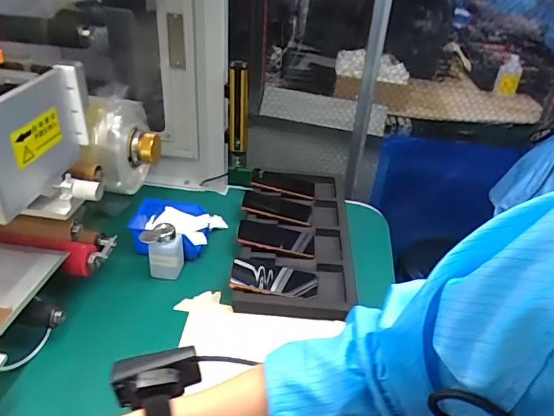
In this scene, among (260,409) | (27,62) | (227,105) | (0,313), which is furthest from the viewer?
(227,105)

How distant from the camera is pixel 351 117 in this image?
120.2cm

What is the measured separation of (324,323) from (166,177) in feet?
1.778

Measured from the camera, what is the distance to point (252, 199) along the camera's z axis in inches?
37.66

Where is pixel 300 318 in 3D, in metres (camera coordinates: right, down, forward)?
(0.040, 0.188, 0.763)

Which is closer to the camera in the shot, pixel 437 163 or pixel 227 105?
pixel 227 105

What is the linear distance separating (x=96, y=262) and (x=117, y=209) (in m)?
0.165

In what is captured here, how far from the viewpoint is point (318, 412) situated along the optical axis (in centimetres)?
31.6

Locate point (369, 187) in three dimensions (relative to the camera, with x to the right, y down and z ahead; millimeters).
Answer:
(269, -60, 1303)

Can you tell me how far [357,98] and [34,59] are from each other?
2.672 feet

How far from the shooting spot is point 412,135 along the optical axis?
1243 mm

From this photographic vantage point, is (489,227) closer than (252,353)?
Yes

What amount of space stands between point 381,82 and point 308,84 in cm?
42.4

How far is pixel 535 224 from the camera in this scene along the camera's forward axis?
245 millimetres

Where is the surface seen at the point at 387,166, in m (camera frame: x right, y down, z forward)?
(0.319, -0.119, 1.286)

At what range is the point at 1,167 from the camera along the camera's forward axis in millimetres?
510

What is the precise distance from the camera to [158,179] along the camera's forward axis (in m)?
1.087

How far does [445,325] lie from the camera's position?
0.872ft

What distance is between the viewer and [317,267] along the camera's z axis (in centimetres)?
84.3

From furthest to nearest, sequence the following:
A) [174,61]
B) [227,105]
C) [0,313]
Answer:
[227,105] > [174,61] > [0,313]

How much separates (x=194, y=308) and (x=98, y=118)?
369 mm

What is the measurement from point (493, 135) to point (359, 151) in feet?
1.190

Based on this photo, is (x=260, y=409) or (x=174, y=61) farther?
(x=174, y=61)
